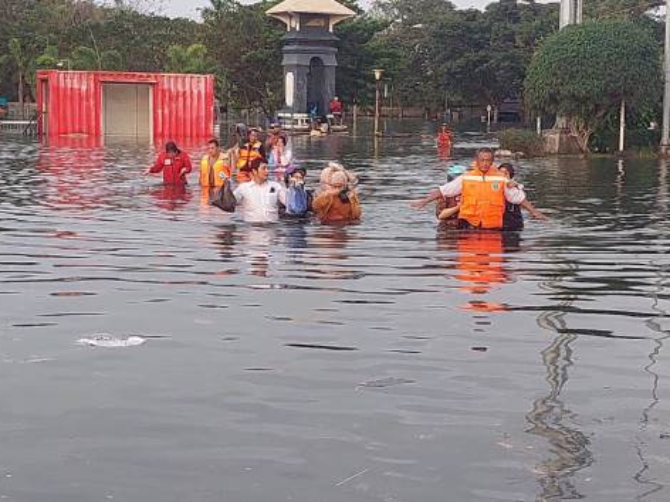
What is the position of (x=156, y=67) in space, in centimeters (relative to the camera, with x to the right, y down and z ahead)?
(-1013, -1046, 7368)

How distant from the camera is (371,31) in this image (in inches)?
2752

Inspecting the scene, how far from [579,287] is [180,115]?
148 ft

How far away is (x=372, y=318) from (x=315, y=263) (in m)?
3.66

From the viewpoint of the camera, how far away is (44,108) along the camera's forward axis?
56399 millimetres

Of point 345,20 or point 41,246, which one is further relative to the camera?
point 345,20

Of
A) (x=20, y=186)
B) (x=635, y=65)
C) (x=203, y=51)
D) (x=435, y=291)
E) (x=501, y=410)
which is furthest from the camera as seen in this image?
(x=203, y=51)

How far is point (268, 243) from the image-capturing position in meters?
16.0

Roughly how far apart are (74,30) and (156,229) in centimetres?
6005

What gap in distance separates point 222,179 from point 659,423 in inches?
591

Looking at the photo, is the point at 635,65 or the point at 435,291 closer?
the point at 435,291

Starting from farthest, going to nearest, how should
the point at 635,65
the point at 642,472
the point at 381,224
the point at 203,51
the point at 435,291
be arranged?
the point at 203,51 > the point at 635,65 > the point at 381,224 > the point at 435,291 > the point at 642,472

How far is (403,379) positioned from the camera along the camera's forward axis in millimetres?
8249

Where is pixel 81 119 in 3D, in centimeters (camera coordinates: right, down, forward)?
(-1069, -554, 5475)

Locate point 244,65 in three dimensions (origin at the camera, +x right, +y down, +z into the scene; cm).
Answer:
(-505, -1038, 7248)

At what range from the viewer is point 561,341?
9.53 m

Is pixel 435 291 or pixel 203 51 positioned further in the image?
pixel 203 51

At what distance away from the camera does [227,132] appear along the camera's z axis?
64.1m

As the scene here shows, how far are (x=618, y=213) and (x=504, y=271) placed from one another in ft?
26.9

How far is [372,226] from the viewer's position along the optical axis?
60.8 ft

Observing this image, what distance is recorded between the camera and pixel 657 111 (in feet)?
150

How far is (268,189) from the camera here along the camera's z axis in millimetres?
18236

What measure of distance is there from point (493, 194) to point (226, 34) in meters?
57.2
